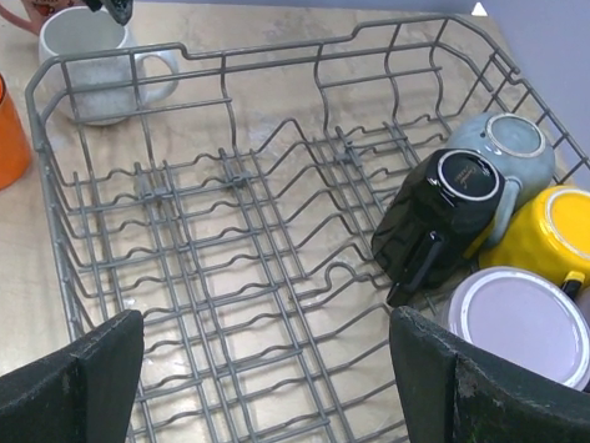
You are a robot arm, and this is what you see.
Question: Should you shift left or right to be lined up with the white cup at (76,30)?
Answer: left

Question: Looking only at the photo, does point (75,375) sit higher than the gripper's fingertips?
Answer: no

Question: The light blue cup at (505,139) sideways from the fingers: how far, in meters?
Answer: 0.206 right

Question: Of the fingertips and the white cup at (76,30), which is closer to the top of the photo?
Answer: the white cup at (76,30)

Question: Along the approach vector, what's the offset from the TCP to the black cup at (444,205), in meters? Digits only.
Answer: 0.175

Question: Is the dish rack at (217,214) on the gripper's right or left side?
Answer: left

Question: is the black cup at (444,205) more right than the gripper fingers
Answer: yes

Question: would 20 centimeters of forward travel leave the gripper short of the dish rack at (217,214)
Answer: yes

